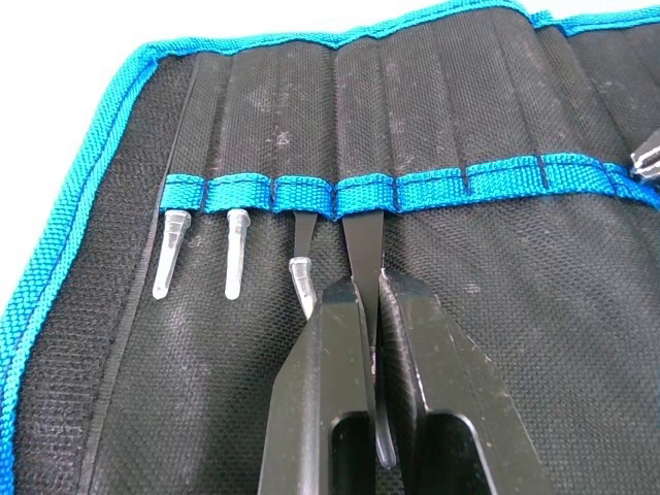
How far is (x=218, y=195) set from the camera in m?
0.118

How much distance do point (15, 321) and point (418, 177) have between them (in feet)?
0.359

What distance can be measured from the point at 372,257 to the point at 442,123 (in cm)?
5.3

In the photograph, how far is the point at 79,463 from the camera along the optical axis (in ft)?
0.266

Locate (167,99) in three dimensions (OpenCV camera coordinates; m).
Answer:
(-0.059, -0.053, 0.147)

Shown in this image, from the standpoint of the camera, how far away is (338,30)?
170mm

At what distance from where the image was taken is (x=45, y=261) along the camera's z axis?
0.348 feet

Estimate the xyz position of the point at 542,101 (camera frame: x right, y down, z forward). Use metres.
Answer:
(0.066, -0.045, 0.125)

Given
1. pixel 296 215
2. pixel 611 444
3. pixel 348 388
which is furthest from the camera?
pixel 296 215

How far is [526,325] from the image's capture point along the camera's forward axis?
94 millimetres

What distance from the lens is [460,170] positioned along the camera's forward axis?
0.379 feet

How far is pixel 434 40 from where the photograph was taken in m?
0.150

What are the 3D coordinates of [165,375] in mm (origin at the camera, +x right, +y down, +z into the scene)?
(-37, 29, 90)

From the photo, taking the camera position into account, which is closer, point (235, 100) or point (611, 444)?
point (611, 444)

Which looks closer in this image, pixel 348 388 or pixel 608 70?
pixel 348 388

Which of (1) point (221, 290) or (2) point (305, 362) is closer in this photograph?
(2) point (305, 362)

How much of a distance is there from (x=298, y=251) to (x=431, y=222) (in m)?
0.037

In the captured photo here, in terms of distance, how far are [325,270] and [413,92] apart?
7.1 cm

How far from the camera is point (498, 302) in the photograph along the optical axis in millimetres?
98

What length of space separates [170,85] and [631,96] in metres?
0.161

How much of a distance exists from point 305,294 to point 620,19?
0.533 ft

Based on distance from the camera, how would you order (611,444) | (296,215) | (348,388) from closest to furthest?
(348,388), (611,444), (296,215)

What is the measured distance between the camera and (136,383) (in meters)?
0.090
